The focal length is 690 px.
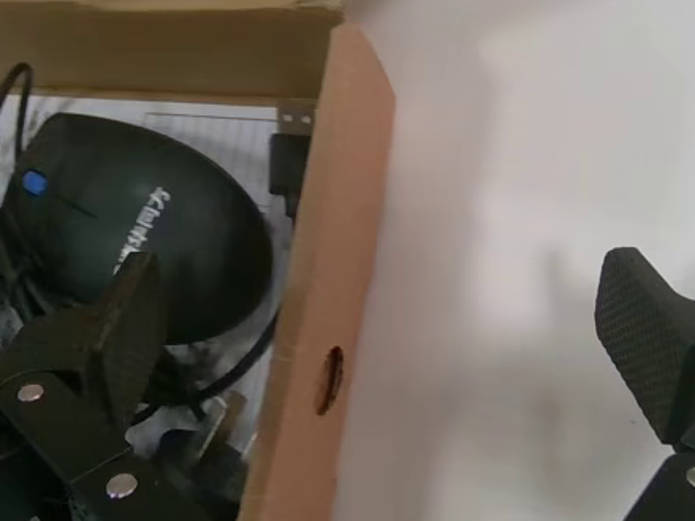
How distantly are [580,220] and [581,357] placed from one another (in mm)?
40

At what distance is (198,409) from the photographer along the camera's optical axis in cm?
21.9

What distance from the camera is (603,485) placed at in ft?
0.649

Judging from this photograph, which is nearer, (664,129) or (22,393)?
(22,393)

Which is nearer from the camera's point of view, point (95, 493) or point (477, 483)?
point (95, 493)

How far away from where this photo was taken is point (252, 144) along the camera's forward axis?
0.233 meters

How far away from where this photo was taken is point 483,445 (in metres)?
0.208

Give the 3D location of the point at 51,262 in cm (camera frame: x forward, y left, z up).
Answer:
(20.6, 8.9, 0.0)

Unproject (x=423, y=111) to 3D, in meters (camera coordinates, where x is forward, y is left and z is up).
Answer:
(0.222, -0.025, 0.048)

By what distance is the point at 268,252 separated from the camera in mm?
215

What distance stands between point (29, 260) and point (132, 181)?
42mm

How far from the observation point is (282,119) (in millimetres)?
229

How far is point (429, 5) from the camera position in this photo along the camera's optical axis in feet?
0.739

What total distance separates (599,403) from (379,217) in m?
0.085

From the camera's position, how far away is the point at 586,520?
0.650 ft

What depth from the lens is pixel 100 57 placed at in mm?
221

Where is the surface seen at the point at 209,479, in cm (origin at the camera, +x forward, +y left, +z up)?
(20.4, 4.0, -6.4)

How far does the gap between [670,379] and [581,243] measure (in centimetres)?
9.2

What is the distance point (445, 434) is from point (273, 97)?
0.123 m

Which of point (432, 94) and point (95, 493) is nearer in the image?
point (95, 493)
